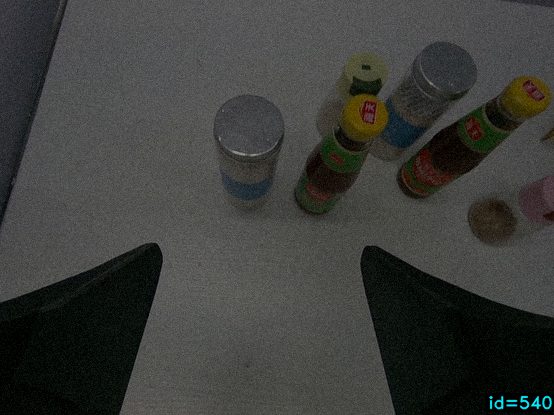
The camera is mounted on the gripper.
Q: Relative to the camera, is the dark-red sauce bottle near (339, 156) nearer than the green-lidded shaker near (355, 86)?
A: yes
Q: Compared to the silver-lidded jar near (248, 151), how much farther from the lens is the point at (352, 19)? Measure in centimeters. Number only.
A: 23.5
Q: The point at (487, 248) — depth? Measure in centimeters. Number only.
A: 41.5
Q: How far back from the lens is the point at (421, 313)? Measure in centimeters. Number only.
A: 9.0
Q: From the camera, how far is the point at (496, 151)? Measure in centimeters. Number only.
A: 45.5
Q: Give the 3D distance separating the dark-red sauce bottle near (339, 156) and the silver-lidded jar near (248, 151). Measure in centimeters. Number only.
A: 7.2
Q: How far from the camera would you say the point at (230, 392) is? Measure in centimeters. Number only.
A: 34.6
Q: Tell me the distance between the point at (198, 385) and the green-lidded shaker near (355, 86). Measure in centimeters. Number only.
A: 34.5
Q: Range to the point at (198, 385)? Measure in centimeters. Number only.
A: 34.6
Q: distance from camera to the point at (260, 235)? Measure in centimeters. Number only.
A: 39.5
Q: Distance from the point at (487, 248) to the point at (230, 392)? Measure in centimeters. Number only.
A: 34.7
